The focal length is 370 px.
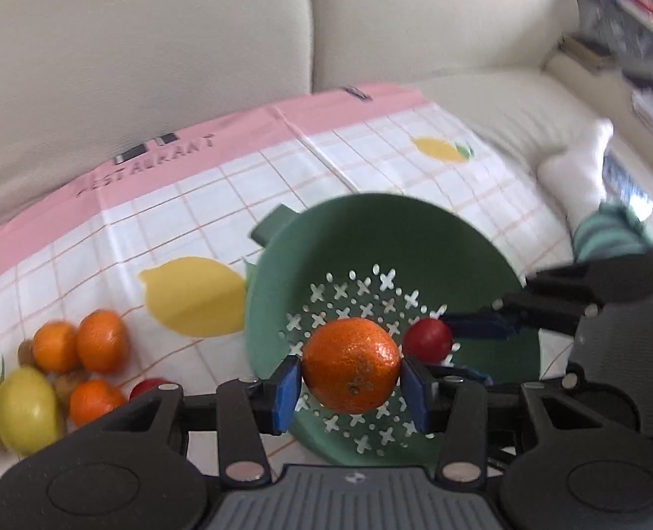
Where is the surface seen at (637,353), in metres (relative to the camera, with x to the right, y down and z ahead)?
(0.125, 0.035, 0.107)

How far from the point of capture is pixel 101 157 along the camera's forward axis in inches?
15.12

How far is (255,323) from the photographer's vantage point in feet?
0.71

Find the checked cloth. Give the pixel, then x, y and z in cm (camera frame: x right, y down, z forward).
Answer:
(377,155), at (5.9, -12.9, 41.7)

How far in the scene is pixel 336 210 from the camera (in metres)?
0.26

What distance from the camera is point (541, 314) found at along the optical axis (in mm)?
167

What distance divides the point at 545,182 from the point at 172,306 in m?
0.51

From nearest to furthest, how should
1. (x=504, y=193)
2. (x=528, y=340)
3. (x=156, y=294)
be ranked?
1. (x=528, y=340)
2. (x=156, y=294)
3. (x=504, y=193)

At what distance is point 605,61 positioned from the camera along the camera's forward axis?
73.6 centimetres

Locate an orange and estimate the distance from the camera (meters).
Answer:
[351,365], 0.139 meters

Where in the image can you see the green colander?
(481, 264)

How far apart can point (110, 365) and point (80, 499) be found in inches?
8.35

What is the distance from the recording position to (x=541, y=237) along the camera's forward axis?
15.43 inches

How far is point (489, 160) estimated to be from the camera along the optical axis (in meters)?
0.45

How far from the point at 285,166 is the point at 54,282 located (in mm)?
266

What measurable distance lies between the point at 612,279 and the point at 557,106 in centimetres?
69.2

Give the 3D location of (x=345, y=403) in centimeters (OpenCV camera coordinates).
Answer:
(0.7, 5.6, 14.2)

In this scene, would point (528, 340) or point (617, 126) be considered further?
point (617, 126)

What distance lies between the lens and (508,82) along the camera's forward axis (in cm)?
64.5

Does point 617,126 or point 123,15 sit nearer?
point 123,15
